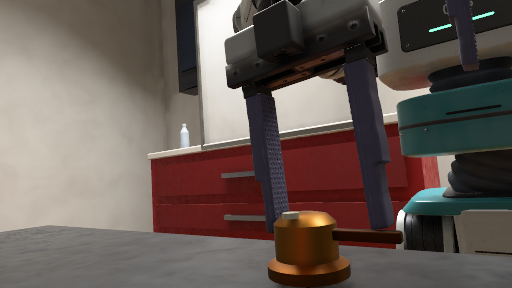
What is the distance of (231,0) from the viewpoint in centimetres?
224.3

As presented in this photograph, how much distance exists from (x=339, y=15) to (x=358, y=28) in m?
0.019

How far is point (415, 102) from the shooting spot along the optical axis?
63.7 centimetres

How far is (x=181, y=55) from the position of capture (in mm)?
3027

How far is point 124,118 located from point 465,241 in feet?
11.647

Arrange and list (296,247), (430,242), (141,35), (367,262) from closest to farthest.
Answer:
(296,247) → (367,262) → (430,242) → (141,35)

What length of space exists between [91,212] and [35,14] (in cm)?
194.7

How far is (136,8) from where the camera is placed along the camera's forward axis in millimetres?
3921

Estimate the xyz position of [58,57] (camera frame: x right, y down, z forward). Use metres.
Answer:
(-1.917, -0.839, 3.128)

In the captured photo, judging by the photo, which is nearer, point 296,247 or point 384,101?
point 296,247

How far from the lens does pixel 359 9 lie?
222 mm

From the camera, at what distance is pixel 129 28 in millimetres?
3808

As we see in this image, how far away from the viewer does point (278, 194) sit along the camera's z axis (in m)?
0.274

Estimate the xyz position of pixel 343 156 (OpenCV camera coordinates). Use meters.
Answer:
(0.460, 0.066, 1.694)

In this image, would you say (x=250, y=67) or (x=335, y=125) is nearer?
(x=250, y=67)

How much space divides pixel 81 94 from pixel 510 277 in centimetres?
365.3

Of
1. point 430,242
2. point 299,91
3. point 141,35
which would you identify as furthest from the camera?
point 141,35

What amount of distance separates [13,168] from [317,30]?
327.1 cm

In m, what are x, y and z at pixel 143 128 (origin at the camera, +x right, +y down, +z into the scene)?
(-1.326, -0.183, 3.799)

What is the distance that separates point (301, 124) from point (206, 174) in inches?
32.01

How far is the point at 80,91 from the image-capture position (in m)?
3.259

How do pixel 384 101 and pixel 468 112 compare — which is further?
pixel 384 101

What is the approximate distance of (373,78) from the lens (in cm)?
23.9
